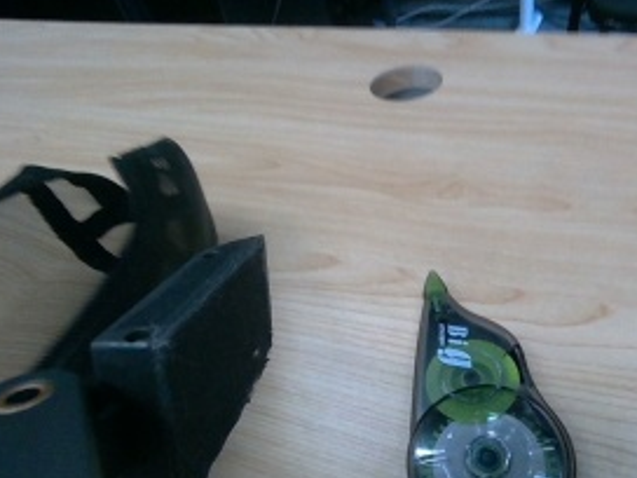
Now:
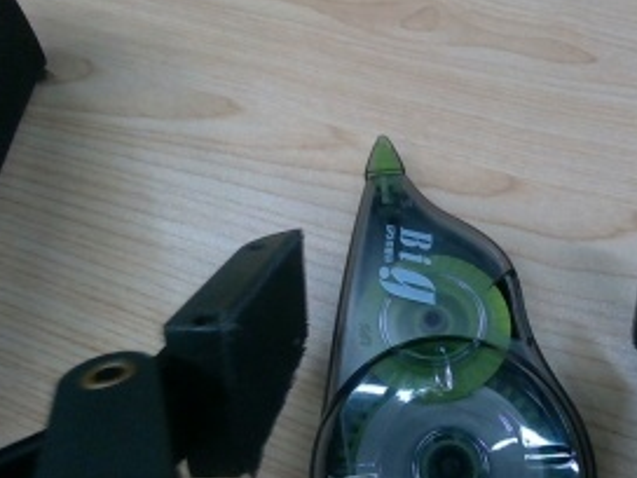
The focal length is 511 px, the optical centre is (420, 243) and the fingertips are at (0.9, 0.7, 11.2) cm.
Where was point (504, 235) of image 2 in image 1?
[515, 327]
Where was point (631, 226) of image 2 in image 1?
[599, 314]
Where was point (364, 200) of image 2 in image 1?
[424, 312]
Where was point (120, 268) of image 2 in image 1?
[276, 366]
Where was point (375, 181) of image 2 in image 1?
[430, 299]
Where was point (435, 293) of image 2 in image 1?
[471, 361]
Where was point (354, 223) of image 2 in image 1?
[419, 327]
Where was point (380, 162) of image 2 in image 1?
[432, 287]
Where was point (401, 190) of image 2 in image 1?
[446, 303]
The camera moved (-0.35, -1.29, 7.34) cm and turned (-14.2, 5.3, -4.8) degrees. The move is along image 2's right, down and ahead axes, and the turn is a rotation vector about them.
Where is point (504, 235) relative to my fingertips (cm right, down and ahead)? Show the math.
Same point in image 1: (515, 327)
Lens distortion: small
Corrected for the turn = (515, 327) rotated by (14.2, -5.3, 4.8) degrees = (464, 205)
Disparity in x = 464 - 504 = -40 px
Pixels from centre = 464 - 420 = 44 px
Depth = (focal length × move right - pixels from centre × move ahead) / disparity = (511 × (-0.35) - 44 × 7.34) / (-40) = (-178.85 - 322.96) / (-40) = -501.81 / (-40) = 12.5 cm
Right of the camera = (x - centre x) × depth / focal length = (504 - 420) × 12.5 / 511 = 2.1 cm
Down from the camera = (y - centre y) × depth / focal length = (235 - 243) × 12.5 / 511 = -0.2 cm
From the fingertips = (right, down, depth) - fingertips = (2.1, -0.2, 12.5) - (0.9, 0.7, 11.2) = (1.2, -0.9, 1.3) cm
Between the fingers? no
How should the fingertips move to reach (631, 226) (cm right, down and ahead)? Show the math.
Same point in image 1: (599, 314)
Lens distortion: small
Corrected for the turn = (599, 314) rotated by (14.2, -5.3, 4.8) degrees = (545, 199)
Disparity in x = 545 - 631 = -86 px
Pixels from centre = 545 - 420 = 125 px
Depth = (focal length × move right - pixels from centre × move ahead) / disparity = (511 × (-0.35) - 125 × 7.34) / (-86) = (-178.85 - 917.5) / (-86) = -1096.35 / (-86) = 12.7 cm
Right of the camera = (x - centre x) × depth / focal length = (631 - 420) × 12.7 / 511 = 5.2 cm
Down from the camera = (y - centre y) × depth / focal length = (226 - 243) × 12.7 / 511 = -0.4 cm
From the fingertips = (right, down, depth) - fingertips = (5.2, -0.4, 12.7) - (0.9, 0.7, 11.2) = (4.3, -1.1, 1.5) cm
Between the fingers? no
